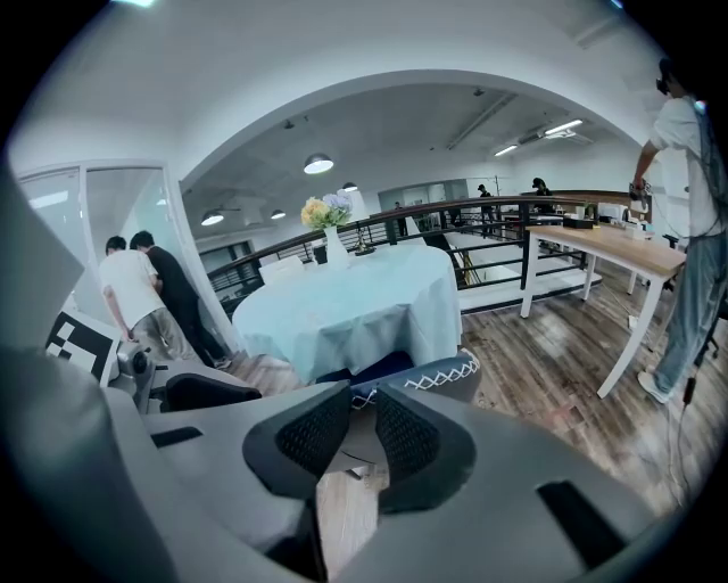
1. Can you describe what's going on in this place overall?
This is a fisheye view of an open indoor space with white walls, a plank-style floor and a dark railing, with gripper jaws in the foreground. A round table with a pale blue cloth and a vase of flowers stands in the middle, and a rectangular table is to the right. Two people stand together on the left, one person stands on the right, and others are visible in the background.
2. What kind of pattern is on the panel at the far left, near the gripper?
Black and white blocky squares
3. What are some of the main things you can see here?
Tables, flowers in a vase, railing, hanging lamps, people, gripper jaws
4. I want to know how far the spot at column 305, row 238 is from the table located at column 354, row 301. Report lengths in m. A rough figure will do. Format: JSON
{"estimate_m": 1.1}
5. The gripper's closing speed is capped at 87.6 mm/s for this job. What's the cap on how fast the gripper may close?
87.6 mm/s
